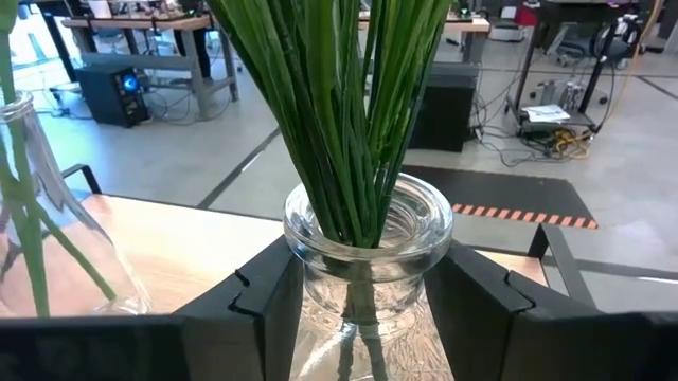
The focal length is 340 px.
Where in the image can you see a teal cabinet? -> Not visible.
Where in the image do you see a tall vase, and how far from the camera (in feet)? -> (42,212), 0.5 ft
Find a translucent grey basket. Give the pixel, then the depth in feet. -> Translucent grey basket not found.
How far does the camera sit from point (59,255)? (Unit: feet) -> ~0.5 ft.
